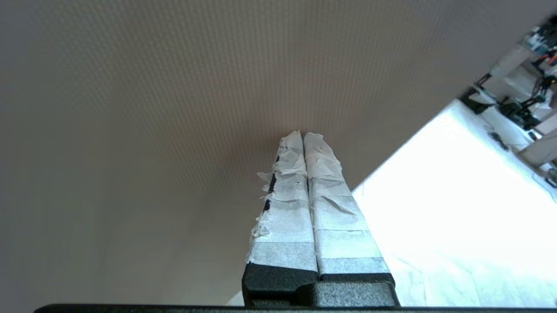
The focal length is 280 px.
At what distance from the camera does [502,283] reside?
149.9 centimetres

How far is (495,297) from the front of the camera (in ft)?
4.605

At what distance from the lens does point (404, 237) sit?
143.6cm

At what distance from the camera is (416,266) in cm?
133.7

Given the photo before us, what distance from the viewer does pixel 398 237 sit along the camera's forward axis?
1.426 metres

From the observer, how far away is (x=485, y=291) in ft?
4.609

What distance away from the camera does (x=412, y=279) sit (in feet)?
4.182
